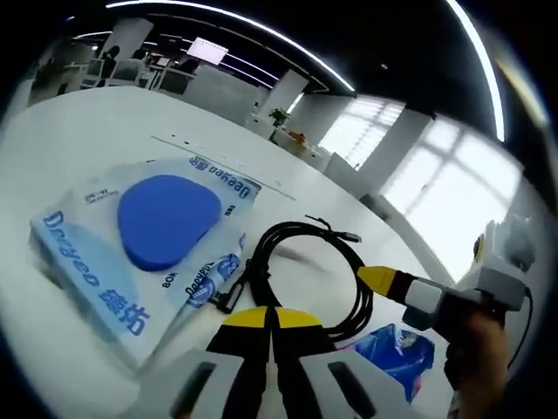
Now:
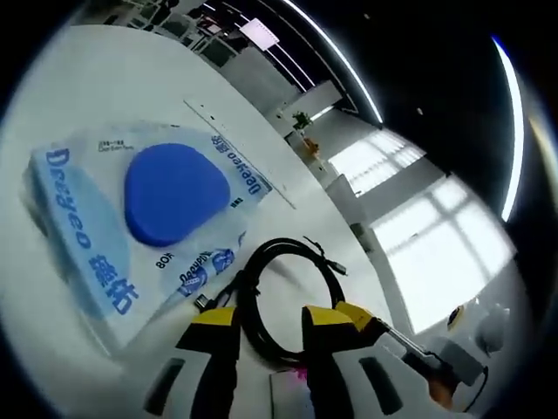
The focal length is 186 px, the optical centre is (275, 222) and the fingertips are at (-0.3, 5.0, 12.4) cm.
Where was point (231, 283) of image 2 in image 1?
[242, 274]
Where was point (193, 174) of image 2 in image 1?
[180, 196]
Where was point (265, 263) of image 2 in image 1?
[270, 250]
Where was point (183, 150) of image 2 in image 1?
[164, 180]
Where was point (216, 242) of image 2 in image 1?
[217, 251]
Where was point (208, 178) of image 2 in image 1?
[195, 196]
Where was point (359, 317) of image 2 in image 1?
[383, 275]
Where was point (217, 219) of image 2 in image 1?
[214, 230]
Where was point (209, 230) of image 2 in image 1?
[208, 242]
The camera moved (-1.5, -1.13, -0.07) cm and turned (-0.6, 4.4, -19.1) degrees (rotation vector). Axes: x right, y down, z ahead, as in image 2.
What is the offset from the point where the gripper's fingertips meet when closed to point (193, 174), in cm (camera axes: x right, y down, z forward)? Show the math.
In image 1: (180, 196)
Lens distortion: too large to triangulate
Depth ≈ 13.6 cm
Right of the camera ≈ -6.6 cm
Down from the camera ≈ -3.9 cm
From the fingertips = (right, down, depth) - fingertips = (-6.6, -3.9, 13.6) - (-0.3, 5.0, 12.4) = (-6.3, -8.9, 1.2) cm
Between the fingers? no
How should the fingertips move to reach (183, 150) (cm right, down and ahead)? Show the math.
In image 1: (164, 180)
Lens distortion: too large to triangulate
Depth ≈ 13.6 cm
Right of the camera ≈ -7.8 cm
Down from the camera ≈ -6.1 cm
From the fingertips = (right, down, depth) - fingertips = (-7.8, -6.1, 13.6) - (-0.3, 5.0, 12.4) = (-7.5, -11.1, 1.2) cm
Between the fingers? no
